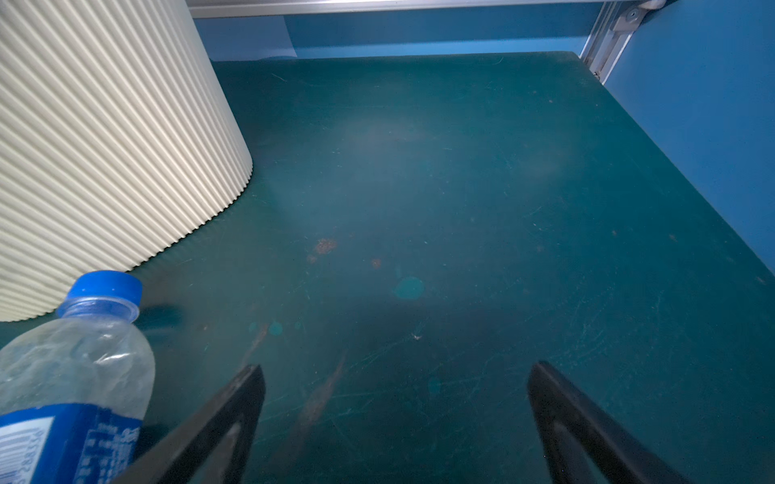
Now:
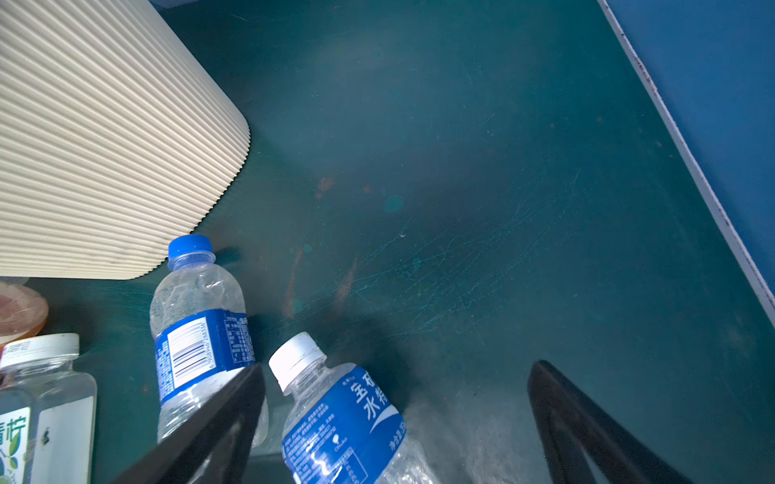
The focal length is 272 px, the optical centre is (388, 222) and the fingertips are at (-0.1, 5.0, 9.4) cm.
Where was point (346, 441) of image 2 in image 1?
out of view
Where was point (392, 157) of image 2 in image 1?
[413, 232]
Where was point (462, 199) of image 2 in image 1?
[504, 301]
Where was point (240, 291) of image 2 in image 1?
[151, 377]
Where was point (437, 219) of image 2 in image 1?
[468, 323]
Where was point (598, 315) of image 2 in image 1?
out of view
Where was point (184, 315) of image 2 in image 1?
[16, 405]
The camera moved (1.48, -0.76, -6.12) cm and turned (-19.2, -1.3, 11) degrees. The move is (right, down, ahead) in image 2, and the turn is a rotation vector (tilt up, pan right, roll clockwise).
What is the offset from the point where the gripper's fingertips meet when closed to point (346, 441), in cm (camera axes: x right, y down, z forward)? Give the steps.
Match in image 1: out of view, so can't triangulate
Depth ≈ 14.3 cm
Right of the camera ≈ -2.2 cm
Down from the camera ≈ 10.8 cm
From the fingertips = (right, down, depth) - fingertips = (-2.2, 10.8, 14.3) - (-0.1, 5.0, 9.4) = (-2.1, 5.8, 4.9) cm
Between the fingers? no
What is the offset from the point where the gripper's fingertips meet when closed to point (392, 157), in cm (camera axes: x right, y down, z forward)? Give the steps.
Match in image 1: (413, 232)
Lens distortion: small, but non-square pixels can throw off triangulation
Depth ≈ 25.5 cm
Right of the camera ≈ 0.3 cm
Down from the camera ≈ -5.7 cm
From the fingertips = (right, down, depth) - fingertips = (0.3, -5.7, 25.5) - (-0.1, 5.0, 9.4) = (0.4, -10.7, 16.1) cm
Between the fingers? no
